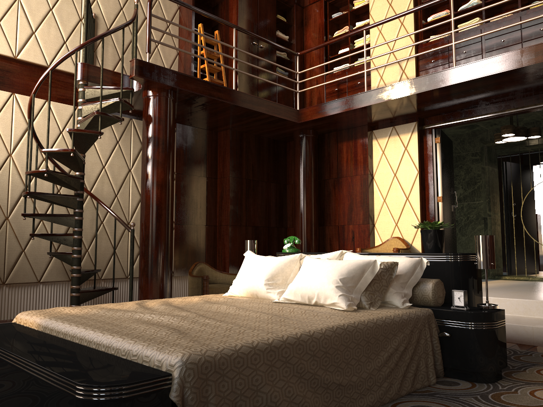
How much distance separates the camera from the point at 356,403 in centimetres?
192

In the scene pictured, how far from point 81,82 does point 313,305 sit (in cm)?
308

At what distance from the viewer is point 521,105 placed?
475 cm

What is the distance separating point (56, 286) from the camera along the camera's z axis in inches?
179

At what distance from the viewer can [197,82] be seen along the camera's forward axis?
4.62m

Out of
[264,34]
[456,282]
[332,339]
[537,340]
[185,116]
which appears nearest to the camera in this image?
[332,339]

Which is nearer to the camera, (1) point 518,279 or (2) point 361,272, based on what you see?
(2) point 361,272

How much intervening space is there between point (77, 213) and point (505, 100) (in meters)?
4.34

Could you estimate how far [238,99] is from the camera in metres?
5.00

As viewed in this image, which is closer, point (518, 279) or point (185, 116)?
point (185, 116)

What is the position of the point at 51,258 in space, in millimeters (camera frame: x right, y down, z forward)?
(-2119, 528, 4523)

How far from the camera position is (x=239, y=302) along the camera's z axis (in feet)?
8.57

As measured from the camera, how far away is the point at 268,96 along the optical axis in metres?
6.21

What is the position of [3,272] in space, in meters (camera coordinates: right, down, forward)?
(-2.41, 0.62, 4.23)

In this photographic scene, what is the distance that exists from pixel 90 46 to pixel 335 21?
347 centimetres

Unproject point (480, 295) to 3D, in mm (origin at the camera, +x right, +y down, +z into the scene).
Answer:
(1253, 554, 2817)

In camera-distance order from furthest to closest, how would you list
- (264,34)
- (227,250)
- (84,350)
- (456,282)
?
(264,34) → (227,250) → (456,282) → (84,350)

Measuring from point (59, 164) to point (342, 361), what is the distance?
377 cm

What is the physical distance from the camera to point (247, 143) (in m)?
6.14

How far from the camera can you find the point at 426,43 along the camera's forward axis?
215 inches

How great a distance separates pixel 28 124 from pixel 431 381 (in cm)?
376

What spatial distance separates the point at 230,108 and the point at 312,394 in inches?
150

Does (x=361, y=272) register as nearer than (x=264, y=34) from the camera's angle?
Yes
